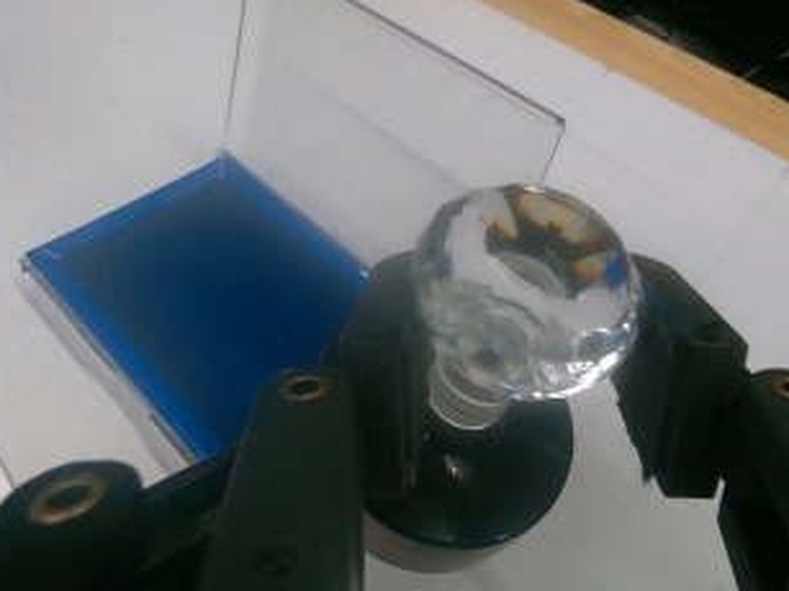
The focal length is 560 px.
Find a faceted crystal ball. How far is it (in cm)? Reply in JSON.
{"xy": [523, 271], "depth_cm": 8.5}
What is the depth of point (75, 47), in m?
0.304
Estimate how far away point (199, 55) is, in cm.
31.1
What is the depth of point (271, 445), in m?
0.061
